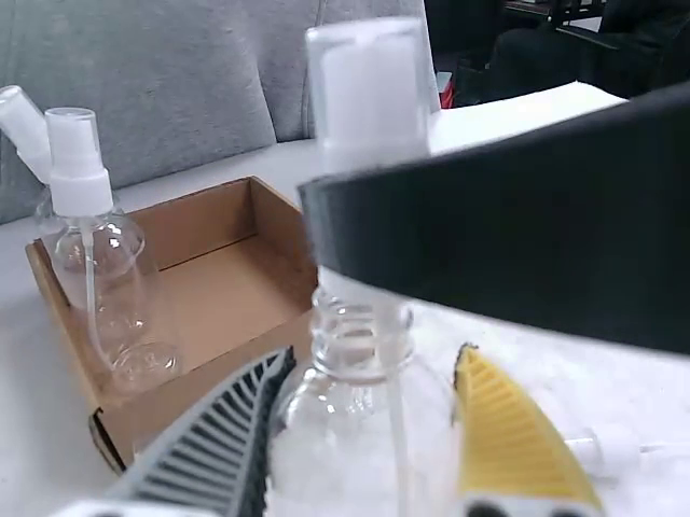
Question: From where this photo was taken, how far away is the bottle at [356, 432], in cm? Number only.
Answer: 9.8

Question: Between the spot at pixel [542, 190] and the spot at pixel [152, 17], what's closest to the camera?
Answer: spot at pixel [542, 190]

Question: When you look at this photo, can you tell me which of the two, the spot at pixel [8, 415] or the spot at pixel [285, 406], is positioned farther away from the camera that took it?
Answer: spot at pixel [8, 415]

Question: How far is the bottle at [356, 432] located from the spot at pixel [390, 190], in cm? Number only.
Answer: 5.5

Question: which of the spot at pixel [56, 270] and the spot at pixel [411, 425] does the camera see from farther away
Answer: spot at pixel [56, 270]

